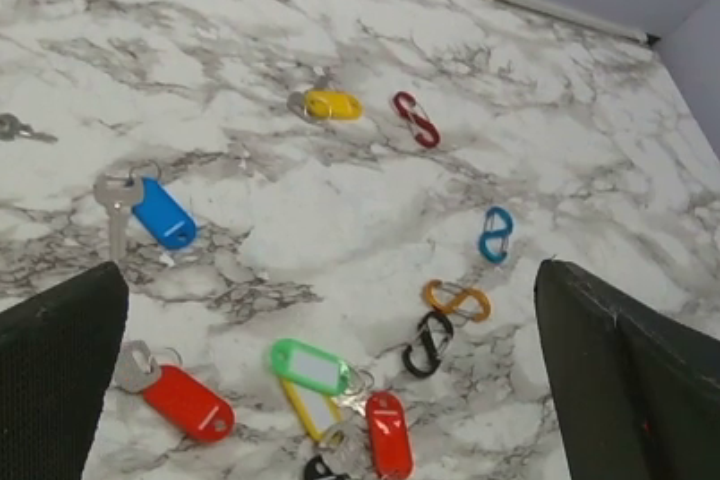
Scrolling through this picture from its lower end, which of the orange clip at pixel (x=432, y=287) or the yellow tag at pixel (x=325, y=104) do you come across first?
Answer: The orange clip.
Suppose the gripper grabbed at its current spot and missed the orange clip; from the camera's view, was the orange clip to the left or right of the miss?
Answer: Right.
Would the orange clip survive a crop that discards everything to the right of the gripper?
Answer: No.
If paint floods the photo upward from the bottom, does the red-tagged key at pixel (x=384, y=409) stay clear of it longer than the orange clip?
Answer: No.
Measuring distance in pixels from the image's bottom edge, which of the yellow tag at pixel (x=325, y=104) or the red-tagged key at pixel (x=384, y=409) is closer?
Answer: The red-tagged key.
